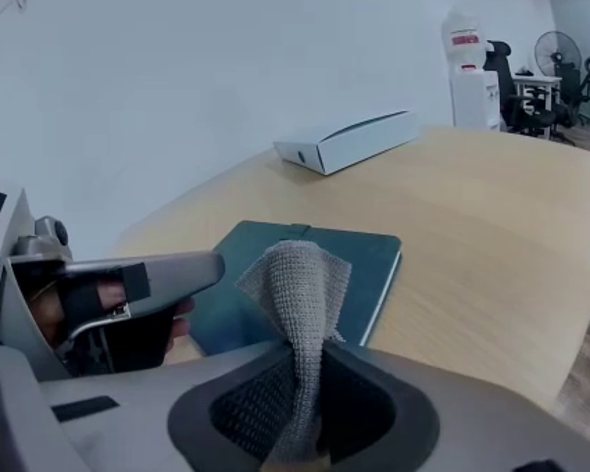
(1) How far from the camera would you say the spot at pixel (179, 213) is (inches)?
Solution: 23.0 inches or so.
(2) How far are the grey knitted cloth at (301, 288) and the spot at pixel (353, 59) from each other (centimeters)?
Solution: Approximately 133.7 centimeters.
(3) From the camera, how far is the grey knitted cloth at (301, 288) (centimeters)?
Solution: About 10.4 centimeters from the camera.
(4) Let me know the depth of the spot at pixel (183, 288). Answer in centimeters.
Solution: Roughly 11.8 centimeters from the viewpoint.
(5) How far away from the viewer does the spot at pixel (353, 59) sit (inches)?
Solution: Somewhere near 36.8 inches.
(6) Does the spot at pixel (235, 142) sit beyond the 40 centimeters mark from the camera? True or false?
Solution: True.
